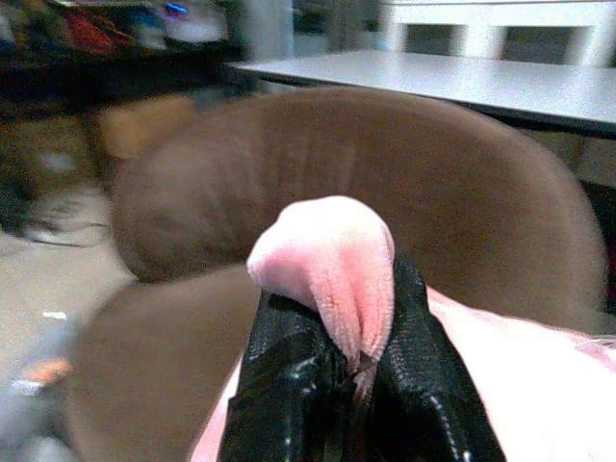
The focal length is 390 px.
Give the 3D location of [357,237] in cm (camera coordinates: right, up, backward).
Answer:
(0.8, -0.2, -6.5)

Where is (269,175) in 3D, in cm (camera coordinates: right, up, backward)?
(-8.1, 10.9, -83.0)

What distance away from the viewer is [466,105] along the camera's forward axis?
757 millimetres

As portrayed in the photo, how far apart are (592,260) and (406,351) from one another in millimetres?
525

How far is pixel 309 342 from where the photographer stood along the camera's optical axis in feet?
0.198

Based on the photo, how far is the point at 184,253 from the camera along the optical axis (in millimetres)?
828

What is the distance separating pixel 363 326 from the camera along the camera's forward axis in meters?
0.062

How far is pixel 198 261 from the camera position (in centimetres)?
84.9

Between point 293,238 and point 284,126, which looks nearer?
point 293,238

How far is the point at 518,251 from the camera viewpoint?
48.4cm

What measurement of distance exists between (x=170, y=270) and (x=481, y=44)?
119.1 centimetres

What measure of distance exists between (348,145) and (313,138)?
7.9 centimetres

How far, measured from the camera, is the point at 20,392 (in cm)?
61.2

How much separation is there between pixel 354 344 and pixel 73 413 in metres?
0.654

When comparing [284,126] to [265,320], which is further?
[284,126]

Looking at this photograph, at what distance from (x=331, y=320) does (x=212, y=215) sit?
80.0 centimetres

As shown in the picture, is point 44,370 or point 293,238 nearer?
point 293,238

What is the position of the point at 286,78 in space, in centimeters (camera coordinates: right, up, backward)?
(-5.6, 39.9, -105.0)

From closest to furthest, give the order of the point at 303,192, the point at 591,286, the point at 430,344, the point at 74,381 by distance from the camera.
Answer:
the point at 430,344, the point at 591,286, the point at 74,381, the point at 303,192

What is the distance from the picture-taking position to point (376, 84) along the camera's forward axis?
2.983ft

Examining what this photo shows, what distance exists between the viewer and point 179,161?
809 mm

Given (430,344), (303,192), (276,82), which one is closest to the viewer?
(430,344)
